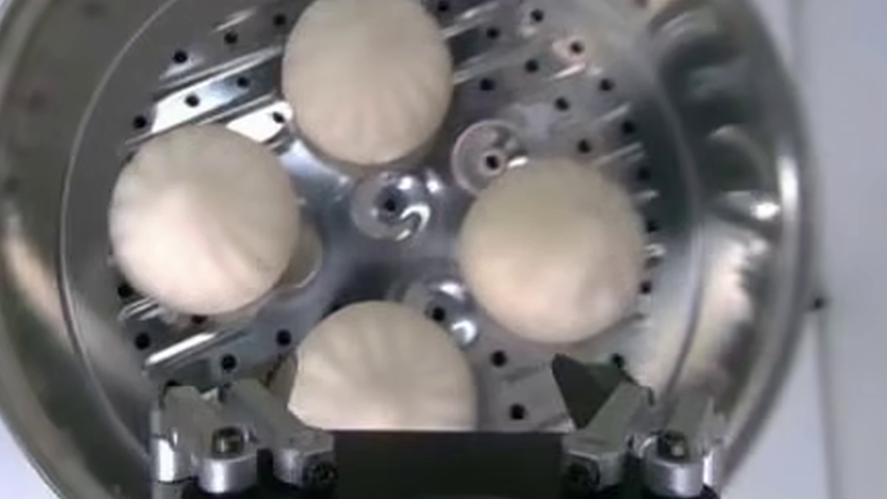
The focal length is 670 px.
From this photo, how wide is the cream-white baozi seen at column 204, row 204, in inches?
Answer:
Approximately 3in.
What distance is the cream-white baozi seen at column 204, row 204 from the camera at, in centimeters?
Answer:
Depth: 25cm.
